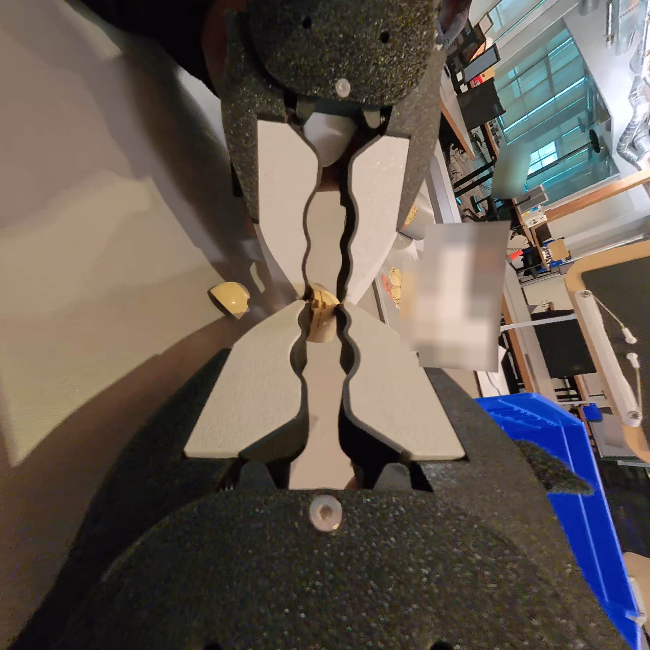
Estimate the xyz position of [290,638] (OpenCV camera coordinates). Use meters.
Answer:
(-0.005, 0.043, 0.037)

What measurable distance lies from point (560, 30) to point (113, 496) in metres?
8.508

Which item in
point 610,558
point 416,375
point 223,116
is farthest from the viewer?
point 610,558

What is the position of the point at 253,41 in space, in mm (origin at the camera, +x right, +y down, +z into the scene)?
(-26, -104, 100)

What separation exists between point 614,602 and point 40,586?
550 mm

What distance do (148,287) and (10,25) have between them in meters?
0.130

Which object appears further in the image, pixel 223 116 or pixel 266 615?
pixel 223 116

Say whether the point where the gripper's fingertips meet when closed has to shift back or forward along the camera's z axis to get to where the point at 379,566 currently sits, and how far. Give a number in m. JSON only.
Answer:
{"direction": "back", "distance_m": 0.101}

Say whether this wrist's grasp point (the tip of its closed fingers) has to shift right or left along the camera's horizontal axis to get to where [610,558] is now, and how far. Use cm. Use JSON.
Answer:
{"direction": "right", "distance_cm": 35.3}

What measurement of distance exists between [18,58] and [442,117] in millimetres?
3068

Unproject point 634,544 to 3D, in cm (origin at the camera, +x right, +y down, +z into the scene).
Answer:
(165.7, 117.3, 146.0)

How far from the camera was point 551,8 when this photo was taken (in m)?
4.918

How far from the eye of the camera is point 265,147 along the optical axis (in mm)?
116

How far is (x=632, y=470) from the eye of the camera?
177.1 centimetres

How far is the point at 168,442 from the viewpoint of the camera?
0.065 metres

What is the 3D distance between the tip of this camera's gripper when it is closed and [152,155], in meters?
0.131

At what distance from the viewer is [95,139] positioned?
0.136m

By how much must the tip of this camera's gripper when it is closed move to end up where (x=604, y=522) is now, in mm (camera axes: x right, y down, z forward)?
(357, 262, 204)

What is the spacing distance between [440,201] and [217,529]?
665 mm

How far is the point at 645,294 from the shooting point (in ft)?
1.383

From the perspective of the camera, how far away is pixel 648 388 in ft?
1.288

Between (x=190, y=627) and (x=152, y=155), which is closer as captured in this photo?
(x=190, y=627)

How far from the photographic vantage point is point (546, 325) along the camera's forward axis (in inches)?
87.54

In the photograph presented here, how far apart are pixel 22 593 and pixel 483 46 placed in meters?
5.523

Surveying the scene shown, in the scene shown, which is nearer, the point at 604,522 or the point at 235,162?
the point at 235,162

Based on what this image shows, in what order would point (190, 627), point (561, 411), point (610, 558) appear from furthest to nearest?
1. point (610, 558)
2. point (561, 411)
3. point (190, 627)

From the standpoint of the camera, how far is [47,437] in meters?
0.098
